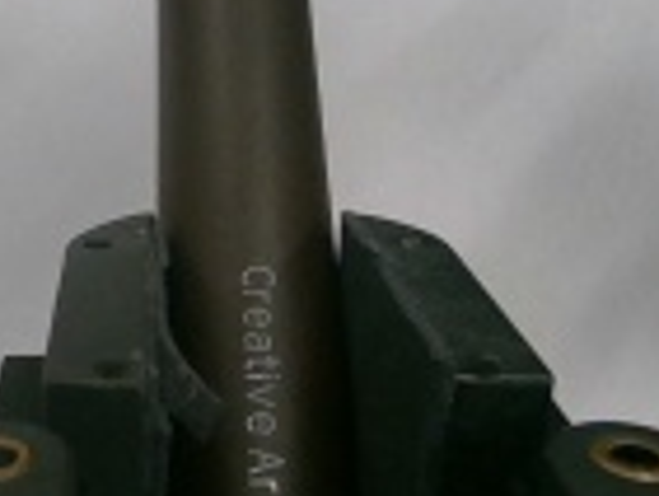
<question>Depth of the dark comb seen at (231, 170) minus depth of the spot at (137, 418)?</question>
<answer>Approximately 2.3 cm.</answer>
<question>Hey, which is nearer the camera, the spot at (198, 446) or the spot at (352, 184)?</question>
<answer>The spot at (198, 446).</answer>
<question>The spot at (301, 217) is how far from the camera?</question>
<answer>Approximately 9.6 cm.</answer>
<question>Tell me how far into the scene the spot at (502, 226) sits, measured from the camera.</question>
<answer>Approximately 26.6 cm.</answer>
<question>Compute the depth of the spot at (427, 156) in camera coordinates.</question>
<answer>Approximately 26.9 cm.</answer>
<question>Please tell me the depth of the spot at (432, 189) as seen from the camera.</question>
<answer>Approximately 26.3 cm.</answer>
